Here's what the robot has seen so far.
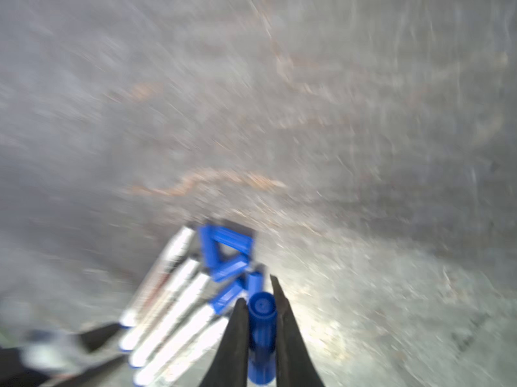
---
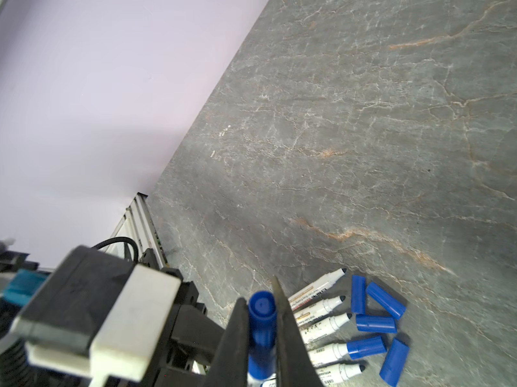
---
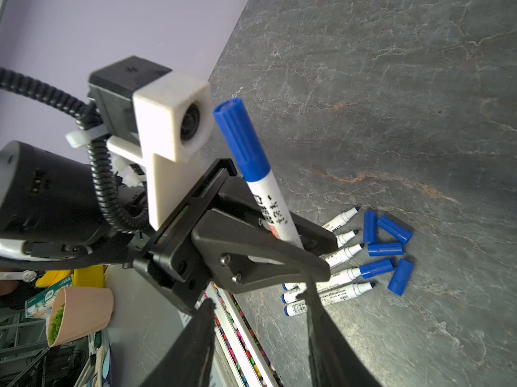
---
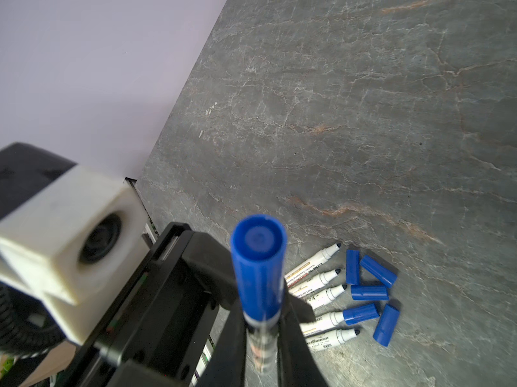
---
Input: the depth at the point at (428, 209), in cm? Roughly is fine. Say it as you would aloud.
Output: Twenty-two centimetres.
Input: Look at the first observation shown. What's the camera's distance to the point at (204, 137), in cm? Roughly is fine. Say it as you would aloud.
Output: Twenty-one centimetres.
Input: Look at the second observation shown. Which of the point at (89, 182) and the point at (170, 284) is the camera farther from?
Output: The point at (89, 182).
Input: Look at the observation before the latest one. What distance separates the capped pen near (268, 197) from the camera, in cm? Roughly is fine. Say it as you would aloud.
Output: Eleven centimetres.
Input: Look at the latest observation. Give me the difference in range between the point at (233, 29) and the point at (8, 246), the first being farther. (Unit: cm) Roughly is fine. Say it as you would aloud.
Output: Forty-two centimetres.
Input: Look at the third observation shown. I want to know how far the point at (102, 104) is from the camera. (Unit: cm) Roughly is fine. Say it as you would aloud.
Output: Ten centimetres.
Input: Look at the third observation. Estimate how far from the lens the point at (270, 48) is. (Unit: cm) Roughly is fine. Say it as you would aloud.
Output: Forty-five centimetres.
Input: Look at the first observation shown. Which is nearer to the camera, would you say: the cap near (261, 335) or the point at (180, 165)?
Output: The cap near (261, 335).
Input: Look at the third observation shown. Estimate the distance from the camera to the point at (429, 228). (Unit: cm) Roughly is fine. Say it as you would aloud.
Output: Twenty-three centimetres.
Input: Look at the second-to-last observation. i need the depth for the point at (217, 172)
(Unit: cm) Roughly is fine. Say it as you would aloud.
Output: Eighteen centimetres.
